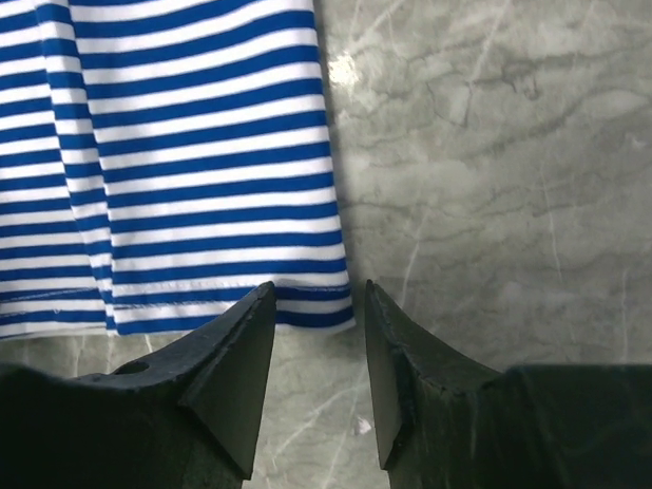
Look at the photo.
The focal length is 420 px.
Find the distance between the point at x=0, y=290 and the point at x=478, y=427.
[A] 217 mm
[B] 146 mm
A
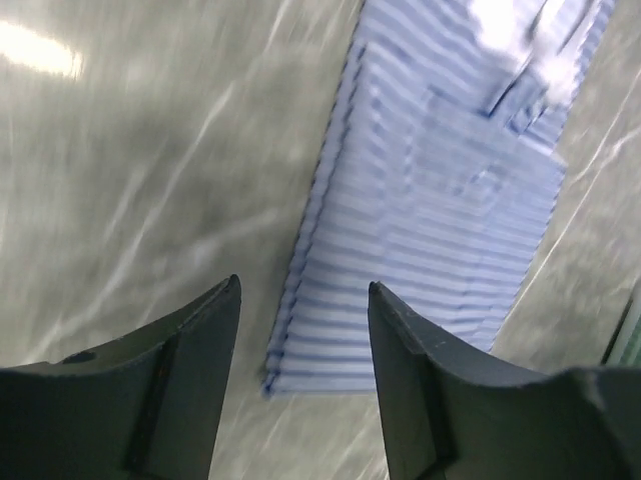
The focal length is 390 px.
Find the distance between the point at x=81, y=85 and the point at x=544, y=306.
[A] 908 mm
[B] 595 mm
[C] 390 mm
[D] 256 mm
C
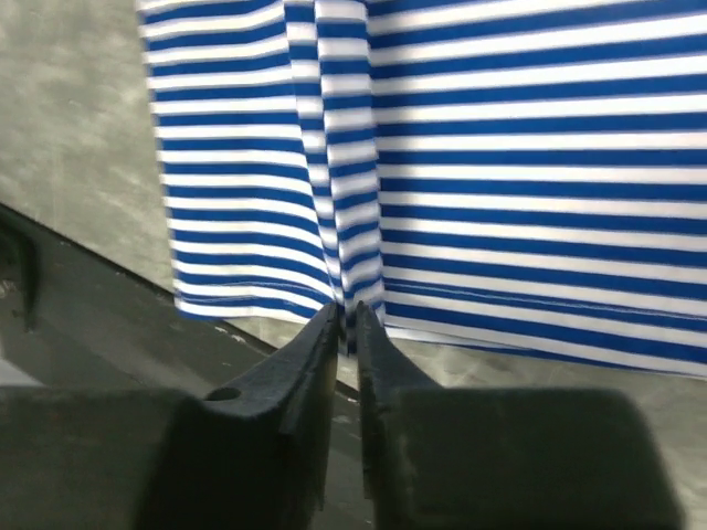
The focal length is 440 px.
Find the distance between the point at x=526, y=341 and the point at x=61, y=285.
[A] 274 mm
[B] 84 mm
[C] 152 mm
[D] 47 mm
A
